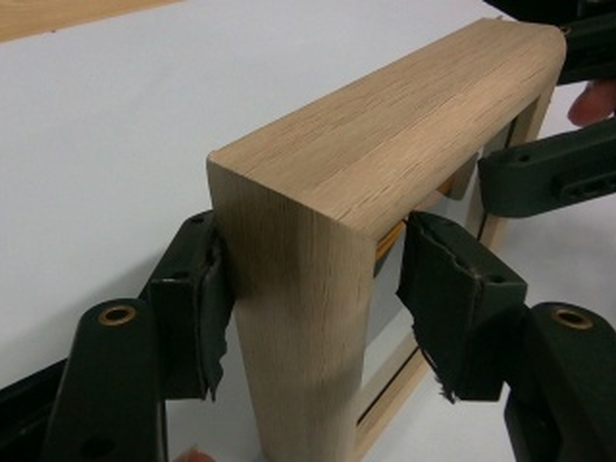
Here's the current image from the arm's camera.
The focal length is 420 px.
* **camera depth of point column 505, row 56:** 109 mm
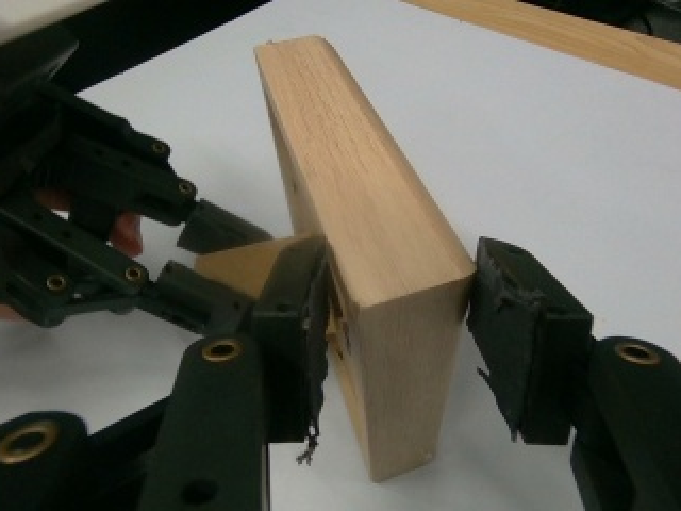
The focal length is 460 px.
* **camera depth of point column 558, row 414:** 74 mm
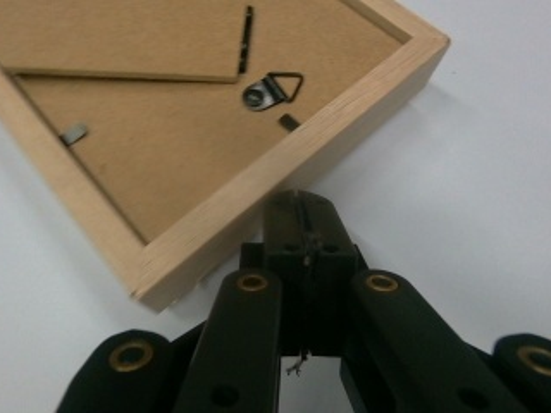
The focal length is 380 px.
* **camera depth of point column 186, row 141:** 148 mm
